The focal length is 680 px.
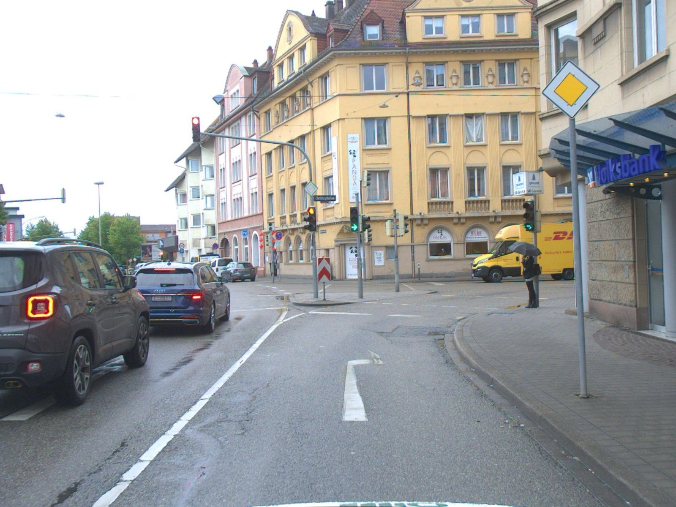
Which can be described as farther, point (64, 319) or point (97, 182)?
point (97, 182)

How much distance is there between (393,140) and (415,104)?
2536 mm

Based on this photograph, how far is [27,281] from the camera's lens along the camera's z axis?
6627 millimetres

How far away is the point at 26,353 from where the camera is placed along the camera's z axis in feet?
21.5

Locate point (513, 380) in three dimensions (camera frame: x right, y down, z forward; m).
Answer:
(1.97, 1.35, 7.61)

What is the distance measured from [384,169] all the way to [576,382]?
119ft

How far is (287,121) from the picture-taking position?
50834 millimetres

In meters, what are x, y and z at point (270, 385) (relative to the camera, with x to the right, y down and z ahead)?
(-0.80, 1.50, 8.15)

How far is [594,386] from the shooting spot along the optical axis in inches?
283

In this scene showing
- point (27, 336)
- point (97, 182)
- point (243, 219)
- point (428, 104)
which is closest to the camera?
point (27, 336)

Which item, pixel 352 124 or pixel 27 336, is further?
pixel 352 124

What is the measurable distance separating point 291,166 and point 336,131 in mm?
7950

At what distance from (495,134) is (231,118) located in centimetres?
2963

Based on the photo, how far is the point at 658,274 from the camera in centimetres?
1213

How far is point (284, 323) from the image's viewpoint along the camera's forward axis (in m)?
15.6

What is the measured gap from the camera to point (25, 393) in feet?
24.9

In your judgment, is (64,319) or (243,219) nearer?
(64,319)

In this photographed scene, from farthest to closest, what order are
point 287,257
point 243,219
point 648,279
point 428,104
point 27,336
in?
point 243,219
point 287,257
point 428,104
point 648,279
point 27,336

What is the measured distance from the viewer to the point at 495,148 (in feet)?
139

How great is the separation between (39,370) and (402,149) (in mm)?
37558

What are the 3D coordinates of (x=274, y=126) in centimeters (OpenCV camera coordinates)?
(-496, -953, 5380)

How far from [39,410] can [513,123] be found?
40.1 metres

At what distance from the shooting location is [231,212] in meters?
66.9
